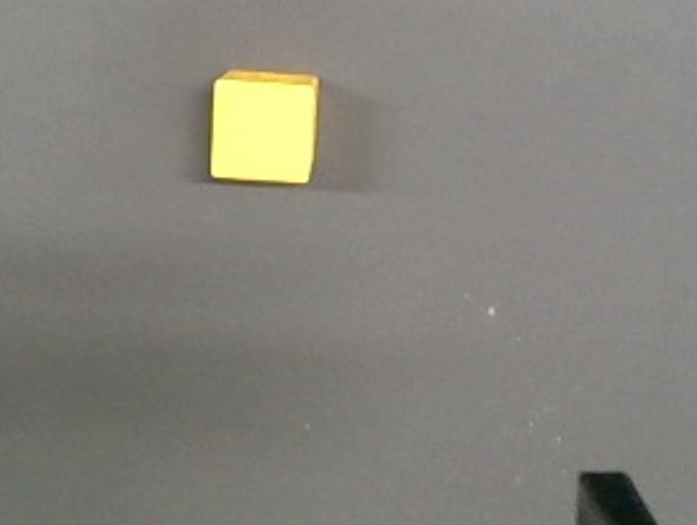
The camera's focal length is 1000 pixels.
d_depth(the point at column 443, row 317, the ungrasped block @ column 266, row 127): 3 inches
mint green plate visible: no
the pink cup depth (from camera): not found
